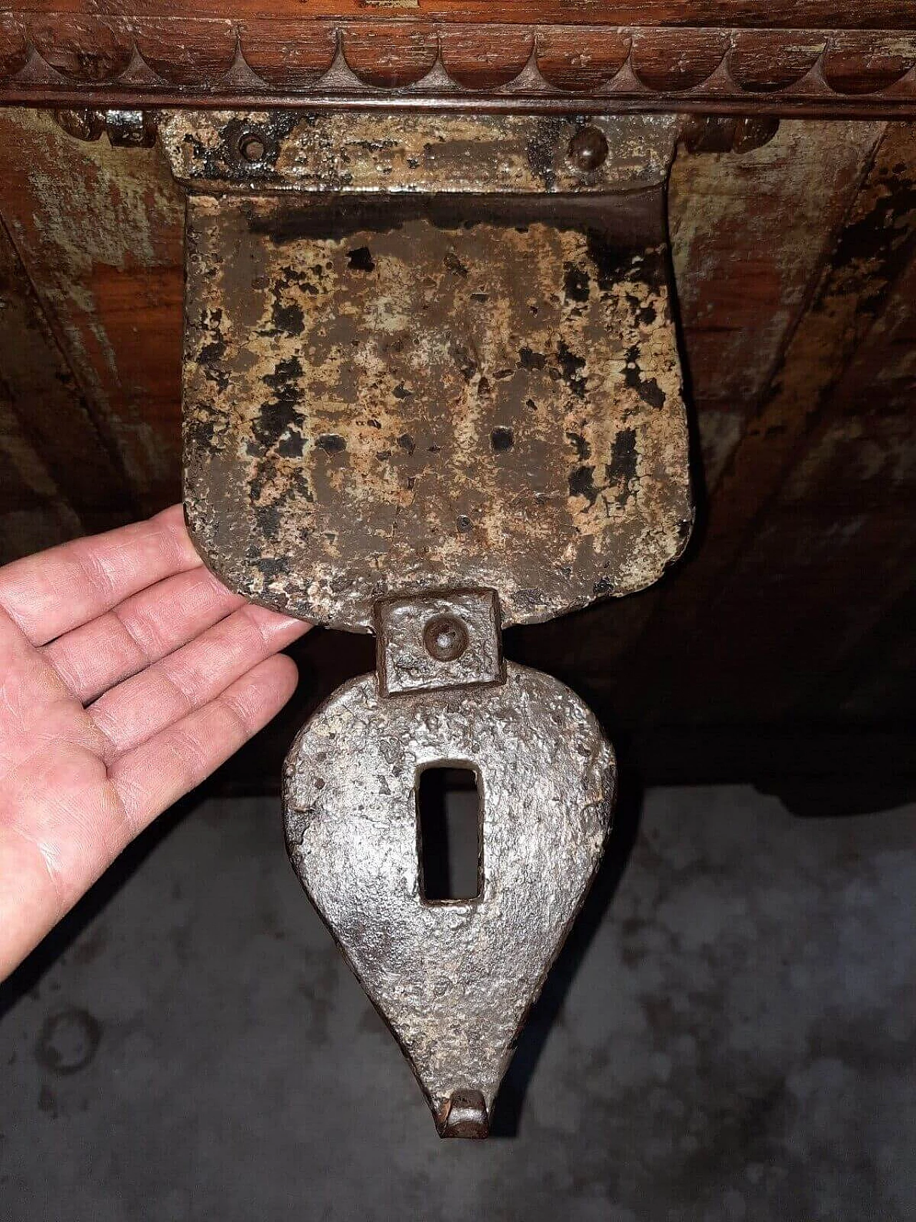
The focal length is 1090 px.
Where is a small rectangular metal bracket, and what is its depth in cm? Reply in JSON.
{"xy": [439, 642], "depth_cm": 35.0}
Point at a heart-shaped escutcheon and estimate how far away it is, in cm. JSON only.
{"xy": [519, 862], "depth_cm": 34.5}
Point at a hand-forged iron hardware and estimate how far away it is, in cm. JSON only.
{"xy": [439, 507], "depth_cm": 36.3}
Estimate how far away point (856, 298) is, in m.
0.444
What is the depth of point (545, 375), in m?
0.371
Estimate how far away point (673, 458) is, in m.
0.371
